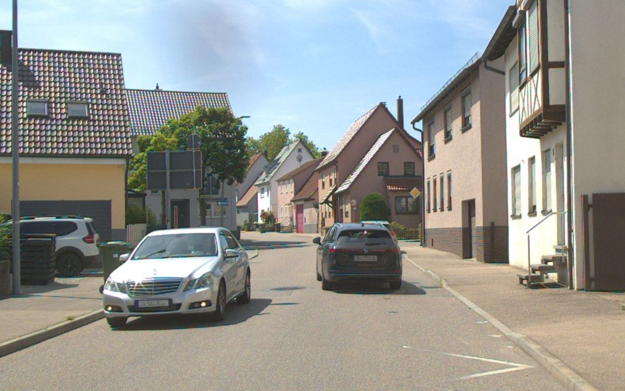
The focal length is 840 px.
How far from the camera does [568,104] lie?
16765 millimetres

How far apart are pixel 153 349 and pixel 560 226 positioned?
419 inches

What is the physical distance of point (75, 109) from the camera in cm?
3522

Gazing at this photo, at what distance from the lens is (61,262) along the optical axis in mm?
24246

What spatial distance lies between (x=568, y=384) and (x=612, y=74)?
1038cm

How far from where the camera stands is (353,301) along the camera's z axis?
16.0 m

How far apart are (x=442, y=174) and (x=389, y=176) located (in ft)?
95.4

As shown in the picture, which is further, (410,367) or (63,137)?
(63,137)

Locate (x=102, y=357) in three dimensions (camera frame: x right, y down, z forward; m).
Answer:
(-2.60, 1.91, 10.48)

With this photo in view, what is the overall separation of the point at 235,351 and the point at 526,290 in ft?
27.7

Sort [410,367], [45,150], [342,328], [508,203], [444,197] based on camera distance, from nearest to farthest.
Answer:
[410,367]
[342,328]
[508,203]
[45,150]
[444,197]

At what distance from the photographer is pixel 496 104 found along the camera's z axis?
1139 inches

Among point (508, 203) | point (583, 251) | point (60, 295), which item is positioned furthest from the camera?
point (508, 203)

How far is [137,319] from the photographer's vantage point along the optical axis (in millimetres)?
14062

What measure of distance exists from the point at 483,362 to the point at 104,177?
1062 inches

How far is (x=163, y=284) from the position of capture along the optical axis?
43.6 feet

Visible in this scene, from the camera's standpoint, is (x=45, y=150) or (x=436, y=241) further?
(x=436, y=241)

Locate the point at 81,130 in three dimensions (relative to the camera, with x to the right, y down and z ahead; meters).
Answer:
(-9.19, -2.46, 34.03)

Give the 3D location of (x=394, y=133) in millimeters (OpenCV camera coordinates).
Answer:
(6512, -4638, 66000)

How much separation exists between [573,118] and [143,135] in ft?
133

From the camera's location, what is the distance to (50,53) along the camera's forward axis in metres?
37.1

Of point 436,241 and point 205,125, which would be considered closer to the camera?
point 436,241

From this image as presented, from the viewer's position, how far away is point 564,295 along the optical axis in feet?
50.1
